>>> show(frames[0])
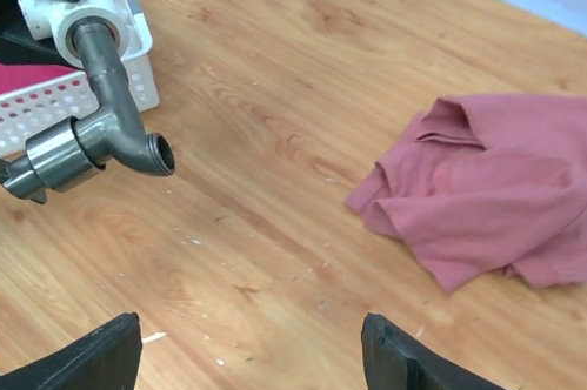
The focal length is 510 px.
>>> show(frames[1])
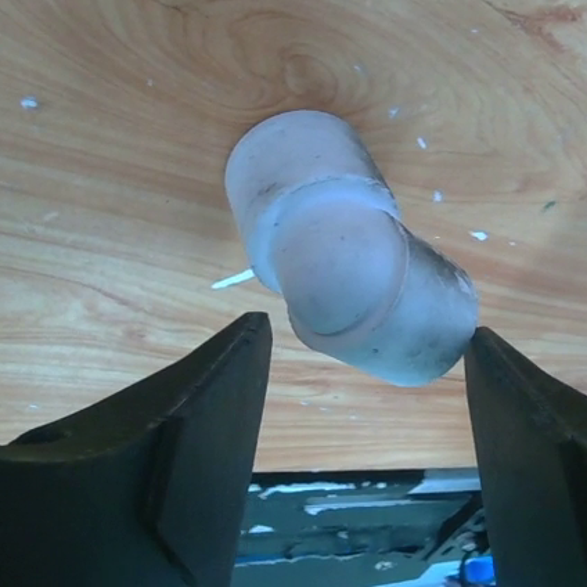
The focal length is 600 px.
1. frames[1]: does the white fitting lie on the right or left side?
Right
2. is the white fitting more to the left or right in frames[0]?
Left
